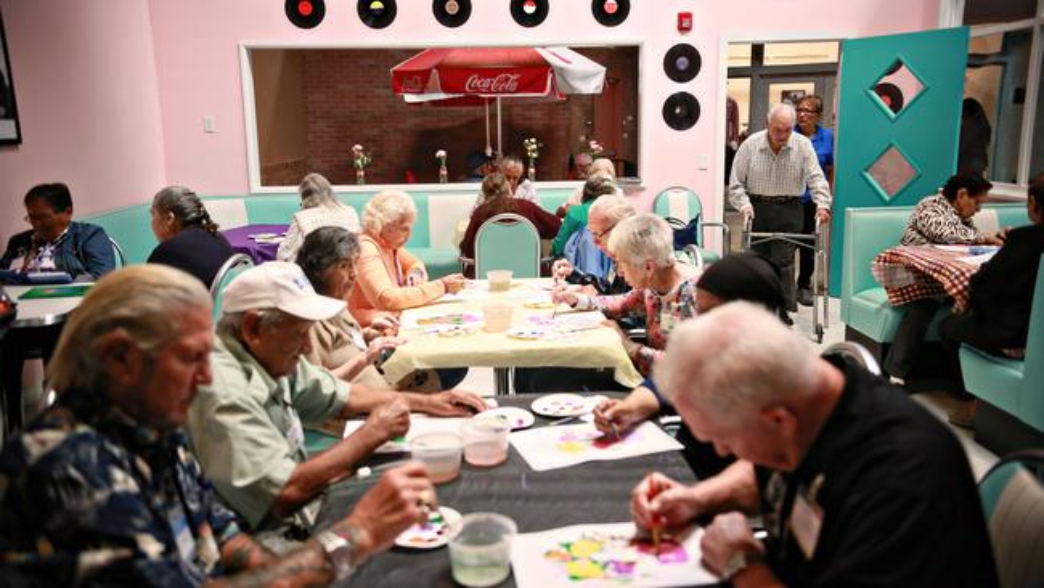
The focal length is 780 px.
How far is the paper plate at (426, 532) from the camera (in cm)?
142.9
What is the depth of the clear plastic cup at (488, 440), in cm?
172.3
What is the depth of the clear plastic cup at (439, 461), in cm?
164.3
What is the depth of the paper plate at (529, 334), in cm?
293.2
